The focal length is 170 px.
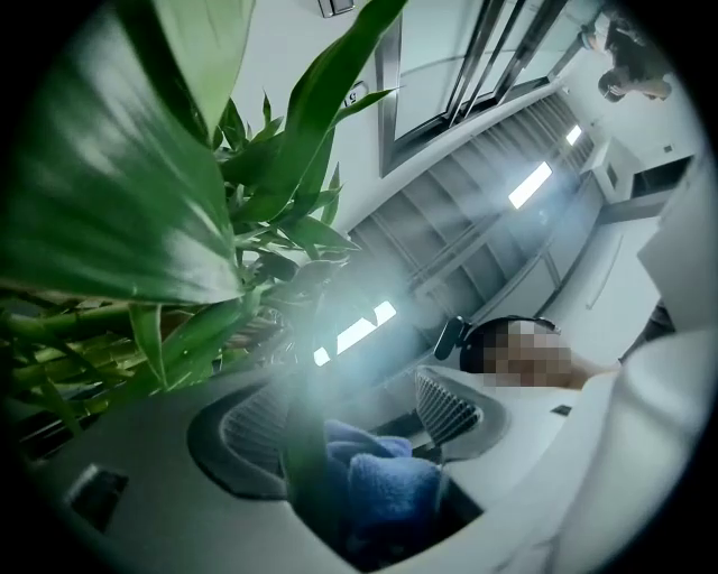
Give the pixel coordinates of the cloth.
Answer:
(387, 488)

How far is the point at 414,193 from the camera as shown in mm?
2009

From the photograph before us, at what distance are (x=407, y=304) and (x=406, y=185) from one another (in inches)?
61.89

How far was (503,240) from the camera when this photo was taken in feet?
6.281

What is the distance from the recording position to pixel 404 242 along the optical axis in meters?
2.095

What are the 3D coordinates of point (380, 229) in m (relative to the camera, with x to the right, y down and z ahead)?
(0.283, -0.720, 2.111)

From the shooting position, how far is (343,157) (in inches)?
32.42

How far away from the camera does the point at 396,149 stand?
1145mm

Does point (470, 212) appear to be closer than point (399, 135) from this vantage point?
No

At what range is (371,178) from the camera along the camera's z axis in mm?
1274

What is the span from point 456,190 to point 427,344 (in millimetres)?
2159

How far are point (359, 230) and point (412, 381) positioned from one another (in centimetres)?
202.8

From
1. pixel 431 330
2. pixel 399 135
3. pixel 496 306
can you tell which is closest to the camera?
pixel 399 135

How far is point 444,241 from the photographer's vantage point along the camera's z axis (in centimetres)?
202.3

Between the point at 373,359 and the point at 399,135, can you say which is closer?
the point at 399,135

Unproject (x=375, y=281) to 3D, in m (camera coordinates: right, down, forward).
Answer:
(0.212, -0.039, 2.185)

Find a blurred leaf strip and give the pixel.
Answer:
(301, 450)

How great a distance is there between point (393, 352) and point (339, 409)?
3.677ft

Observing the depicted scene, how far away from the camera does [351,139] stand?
0.724m
